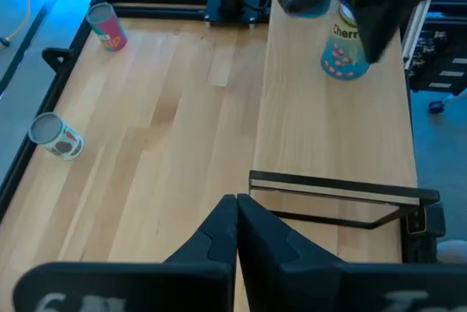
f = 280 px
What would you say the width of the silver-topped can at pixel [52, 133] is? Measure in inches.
Somewhere near 2.4 in.
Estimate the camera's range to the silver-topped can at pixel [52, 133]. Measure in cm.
Maybe 51.9 cm.
